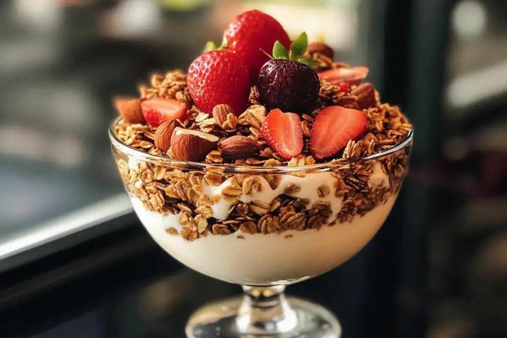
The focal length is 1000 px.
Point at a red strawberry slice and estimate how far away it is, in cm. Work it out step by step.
Pixel: (335, 130)
Endpoints: (310, 149), (361, 111)
Size in the image = √((361 − 310)² + (149 − 111)²) = 64 px
Real size ≈ 2.8 cm
Distance = focal length × real size / size in the image = 1000 × 2.8 / 64 = 43.8 cm
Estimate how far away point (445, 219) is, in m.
0.617
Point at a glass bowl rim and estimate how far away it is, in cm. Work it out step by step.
Pixel: (250, 167)
Endpoints: (111, 142), (410, 144)
Size in the image = √((410 − 111)² + (144 − 142)²) = 299 px
Real size ≈ 12.7 cm
Distance = focal length × real size / size in the image = 1000 × 12.7 / 299 = 42.5 cm
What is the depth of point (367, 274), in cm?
54.2
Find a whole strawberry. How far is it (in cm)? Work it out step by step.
Pixel: (288, 79)
Endpoints: (283, 111), (301, 34)
Size in the image = √((301 − 283)² + (111 − 34)²) = 79 px
Real size ≈ 3.5 cm
Distance = focal length × real size / size in the image = 1000 × 3.5 / 79 = 44.3 cm
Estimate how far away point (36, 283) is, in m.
0.510
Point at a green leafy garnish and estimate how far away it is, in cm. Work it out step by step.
Pixel: (294, 51)
Endpoints: (263, 50), (318, 63)
Size in the image = √((318 − 263)² + (63 − 50)²) = 57 px
Real size ≈ 2.7 cm
Distance = focal length × real size / size in the image = 1000 × 2.7 / 57 = 47.4 cm
